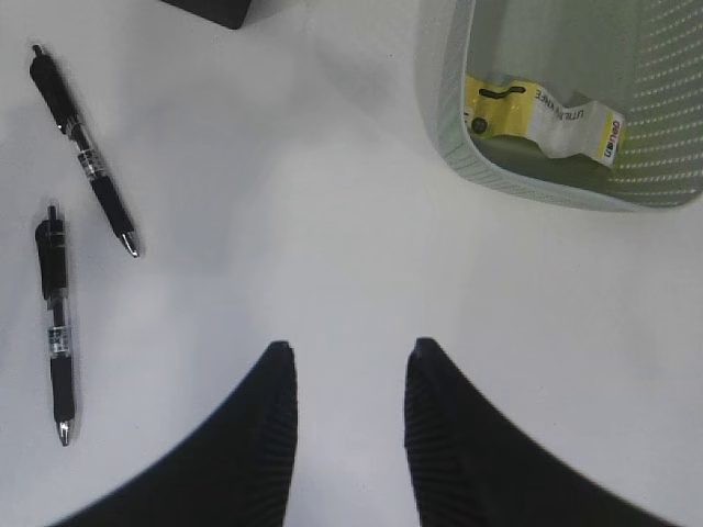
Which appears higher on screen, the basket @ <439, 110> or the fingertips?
The basket @ <439, 110>
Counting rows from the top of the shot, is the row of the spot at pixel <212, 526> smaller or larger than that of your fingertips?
Larger
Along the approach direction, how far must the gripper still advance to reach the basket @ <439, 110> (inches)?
Around 9 inches
